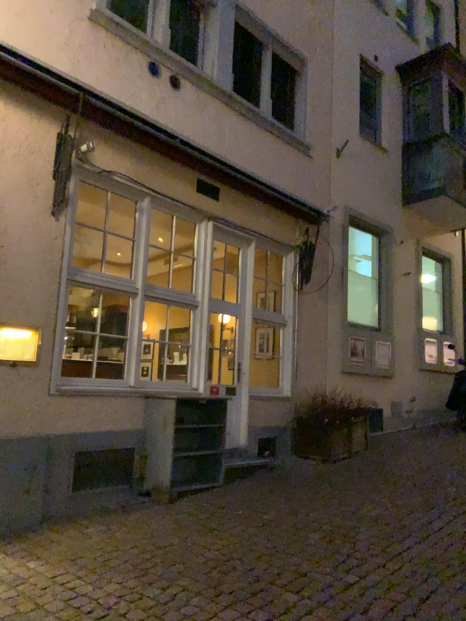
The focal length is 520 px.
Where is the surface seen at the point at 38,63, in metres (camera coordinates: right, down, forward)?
(-1.63, -2.04, 4.37)

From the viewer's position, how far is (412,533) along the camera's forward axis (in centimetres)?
372

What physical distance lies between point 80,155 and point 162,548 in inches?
131

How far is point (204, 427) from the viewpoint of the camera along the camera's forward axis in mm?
4887

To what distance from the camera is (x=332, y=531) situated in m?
3.82

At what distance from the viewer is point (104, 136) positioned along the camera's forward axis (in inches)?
189

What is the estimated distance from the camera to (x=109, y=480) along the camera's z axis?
4637 millimetres

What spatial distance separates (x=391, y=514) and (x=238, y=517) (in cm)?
123

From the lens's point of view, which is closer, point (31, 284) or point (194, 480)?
point (31, 284)

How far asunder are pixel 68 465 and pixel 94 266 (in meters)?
1.81

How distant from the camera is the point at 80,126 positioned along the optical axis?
15.2 ft

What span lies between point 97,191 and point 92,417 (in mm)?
2106

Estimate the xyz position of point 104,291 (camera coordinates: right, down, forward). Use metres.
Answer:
(-1.19, -0.12, 4.80)

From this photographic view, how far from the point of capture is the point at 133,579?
10.0 ft

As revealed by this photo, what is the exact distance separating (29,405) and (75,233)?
159 centimetres

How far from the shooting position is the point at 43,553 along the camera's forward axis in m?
3.42

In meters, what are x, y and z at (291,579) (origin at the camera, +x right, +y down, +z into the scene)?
(0.35, 1.64, 3.07)

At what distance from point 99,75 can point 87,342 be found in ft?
8.03

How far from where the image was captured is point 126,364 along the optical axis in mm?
4891
